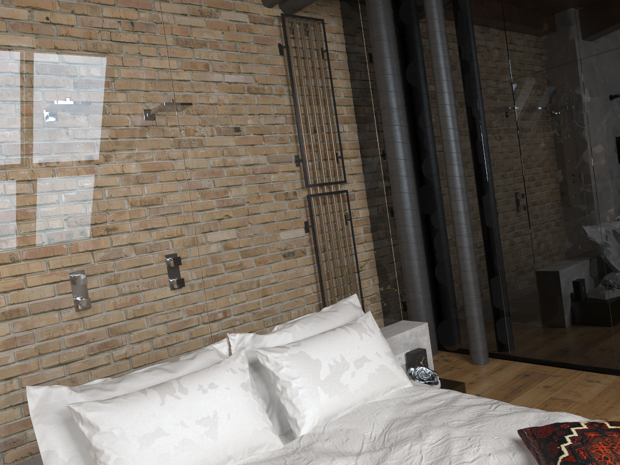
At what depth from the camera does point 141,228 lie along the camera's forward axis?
2.49m

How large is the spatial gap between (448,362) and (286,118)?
7.53ft

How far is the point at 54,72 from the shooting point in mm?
2287

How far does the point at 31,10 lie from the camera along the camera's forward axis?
2242 millimetres

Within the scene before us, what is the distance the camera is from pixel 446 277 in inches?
172

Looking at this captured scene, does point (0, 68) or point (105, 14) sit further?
point (105, 14)

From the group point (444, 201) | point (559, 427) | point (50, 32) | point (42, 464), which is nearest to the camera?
point (559, 427)

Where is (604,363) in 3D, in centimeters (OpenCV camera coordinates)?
(192, 85, 350)

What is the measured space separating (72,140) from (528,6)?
297cm

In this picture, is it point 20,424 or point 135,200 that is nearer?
point 20,424

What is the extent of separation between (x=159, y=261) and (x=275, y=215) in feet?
2.35

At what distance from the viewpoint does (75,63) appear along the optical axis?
234 cm

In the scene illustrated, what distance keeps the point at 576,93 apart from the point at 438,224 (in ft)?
4.63

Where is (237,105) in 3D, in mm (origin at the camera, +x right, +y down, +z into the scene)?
(-385, -679, 2860)

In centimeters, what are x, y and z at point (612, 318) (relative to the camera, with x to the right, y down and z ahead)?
(193, 55, 342)

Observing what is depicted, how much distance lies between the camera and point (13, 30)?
7.20 ft

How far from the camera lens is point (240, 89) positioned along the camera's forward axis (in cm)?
288

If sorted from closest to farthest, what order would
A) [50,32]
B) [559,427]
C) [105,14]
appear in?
[559,427]
[50,32]
[105,14]

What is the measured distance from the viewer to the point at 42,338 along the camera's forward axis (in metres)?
2.20

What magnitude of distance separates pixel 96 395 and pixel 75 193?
0.86m

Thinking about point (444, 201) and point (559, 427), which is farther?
point (444, 201)

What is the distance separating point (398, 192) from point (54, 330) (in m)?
2.80

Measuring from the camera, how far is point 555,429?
1719mm
